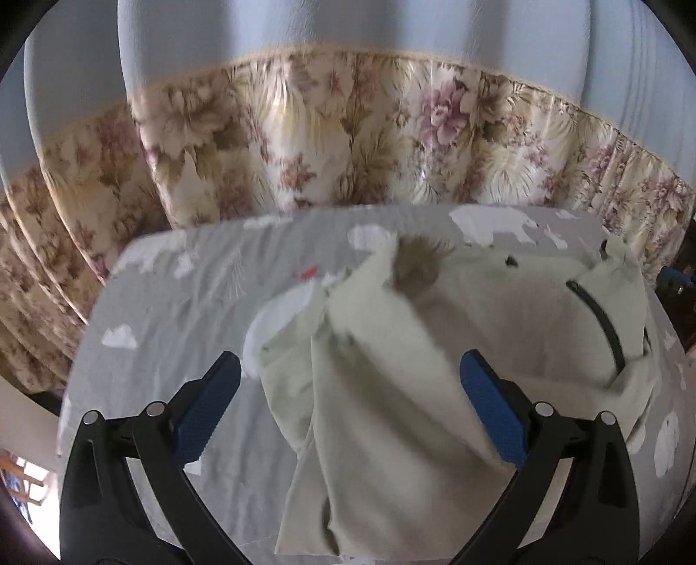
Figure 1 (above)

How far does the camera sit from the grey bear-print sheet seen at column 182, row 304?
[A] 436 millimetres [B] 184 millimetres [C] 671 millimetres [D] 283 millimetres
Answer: D
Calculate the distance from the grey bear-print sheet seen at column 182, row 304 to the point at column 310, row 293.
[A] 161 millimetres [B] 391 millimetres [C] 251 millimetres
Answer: A
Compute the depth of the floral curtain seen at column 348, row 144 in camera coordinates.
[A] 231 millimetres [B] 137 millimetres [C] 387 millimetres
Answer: C
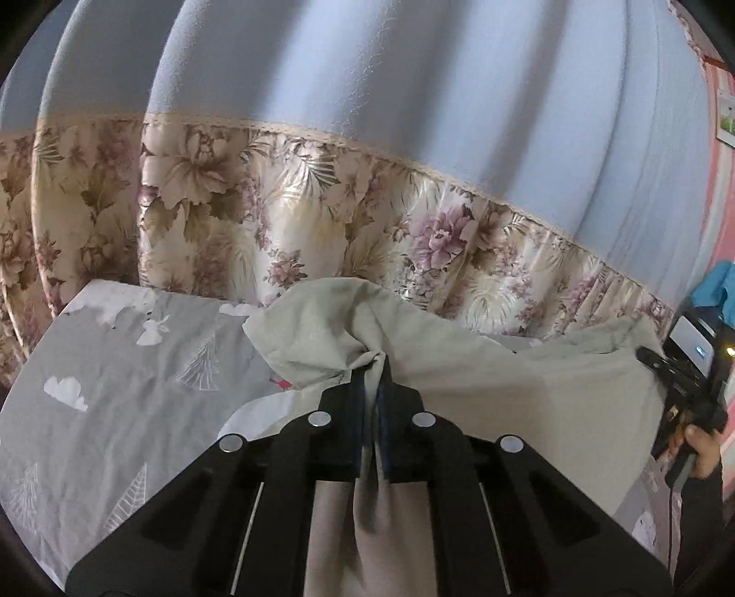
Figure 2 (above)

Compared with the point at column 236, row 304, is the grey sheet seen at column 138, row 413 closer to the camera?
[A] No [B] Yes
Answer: B
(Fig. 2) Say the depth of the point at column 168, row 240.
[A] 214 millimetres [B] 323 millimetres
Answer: B
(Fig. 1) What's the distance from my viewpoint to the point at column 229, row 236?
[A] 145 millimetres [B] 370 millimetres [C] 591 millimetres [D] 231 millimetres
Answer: B
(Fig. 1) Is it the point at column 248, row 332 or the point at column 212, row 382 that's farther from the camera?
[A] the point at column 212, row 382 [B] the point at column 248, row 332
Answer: B
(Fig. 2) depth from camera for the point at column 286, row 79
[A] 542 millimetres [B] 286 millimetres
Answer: B
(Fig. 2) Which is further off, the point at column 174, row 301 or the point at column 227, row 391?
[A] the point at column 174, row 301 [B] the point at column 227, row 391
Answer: A
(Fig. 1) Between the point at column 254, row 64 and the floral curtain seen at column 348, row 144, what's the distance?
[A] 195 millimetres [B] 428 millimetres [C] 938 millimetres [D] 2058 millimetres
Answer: A
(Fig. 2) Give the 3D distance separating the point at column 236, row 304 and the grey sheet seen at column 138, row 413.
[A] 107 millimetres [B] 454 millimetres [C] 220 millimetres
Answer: C
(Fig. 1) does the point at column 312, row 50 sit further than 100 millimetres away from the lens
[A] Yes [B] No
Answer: A
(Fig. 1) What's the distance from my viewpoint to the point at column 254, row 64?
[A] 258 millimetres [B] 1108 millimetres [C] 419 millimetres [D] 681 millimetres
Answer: A
